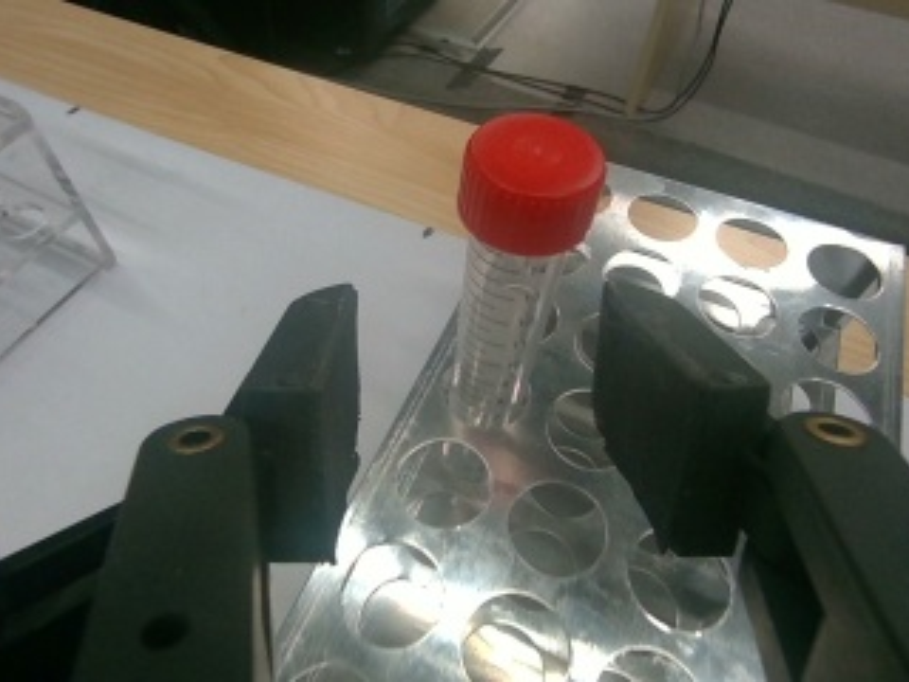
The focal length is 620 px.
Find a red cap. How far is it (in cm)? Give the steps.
Position in the image: (532, 177)
Endpoints: (521, 255), (541, 114)
Size in the image = √((541 - 521)² + (255 - 114)²) = 142 px
Actual size ≈ 2.2 cm
Depth = focal length · actual size / size in the image = 620 · 2.2 / 142 = 9.6 cm
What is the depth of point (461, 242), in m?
0.26
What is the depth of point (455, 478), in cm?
12.7
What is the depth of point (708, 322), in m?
0.15
